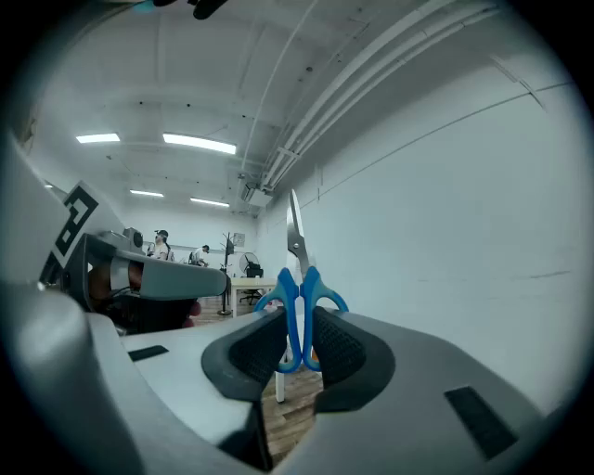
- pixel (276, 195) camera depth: 4.13 metres
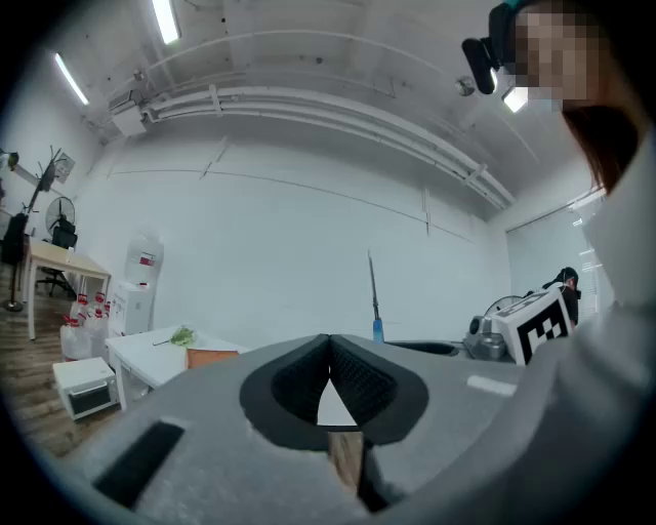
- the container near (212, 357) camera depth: 0.50 metres
